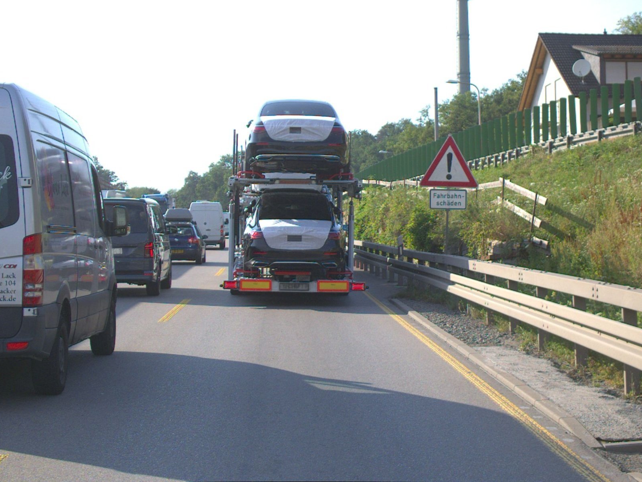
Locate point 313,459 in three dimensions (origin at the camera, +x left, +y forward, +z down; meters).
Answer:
(0.05, 8.97, 1.41)

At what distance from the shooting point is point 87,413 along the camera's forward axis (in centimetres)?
1095

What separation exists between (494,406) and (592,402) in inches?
31.9

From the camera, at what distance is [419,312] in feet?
73.2

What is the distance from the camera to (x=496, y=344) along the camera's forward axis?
16.9 metres

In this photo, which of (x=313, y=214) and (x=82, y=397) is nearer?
(x=82, y=397)

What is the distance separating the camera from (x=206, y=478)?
8181 millimetres

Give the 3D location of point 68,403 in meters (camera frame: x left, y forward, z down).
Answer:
(2.10, 11.39, 1.34)

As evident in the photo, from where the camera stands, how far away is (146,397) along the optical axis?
1191cm

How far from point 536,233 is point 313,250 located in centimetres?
707

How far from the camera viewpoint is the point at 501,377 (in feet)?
44.2

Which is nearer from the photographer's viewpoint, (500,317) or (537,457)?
(537,457)

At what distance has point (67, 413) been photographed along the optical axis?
10.9 meters

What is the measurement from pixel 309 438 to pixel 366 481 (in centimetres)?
173

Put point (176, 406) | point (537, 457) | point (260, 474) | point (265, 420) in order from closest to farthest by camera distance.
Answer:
point (260, 474)
point (537, 457)
point (265, 420)
point (176, 406)

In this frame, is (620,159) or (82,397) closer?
(82,397)

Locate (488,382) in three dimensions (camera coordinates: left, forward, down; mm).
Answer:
(-1593, 13092, 1330)

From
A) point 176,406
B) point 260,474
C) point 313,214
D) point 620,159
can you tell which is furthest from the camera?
point 620,159

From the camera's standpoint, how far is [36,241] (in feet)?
34.0

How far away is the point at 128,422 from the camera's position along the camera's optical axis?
10381 mm

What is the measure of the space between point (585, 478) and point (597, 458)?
776mm

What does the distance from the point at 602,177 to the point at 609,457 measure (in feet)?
93.9

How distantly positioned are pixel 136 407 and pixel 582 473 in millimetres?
4196
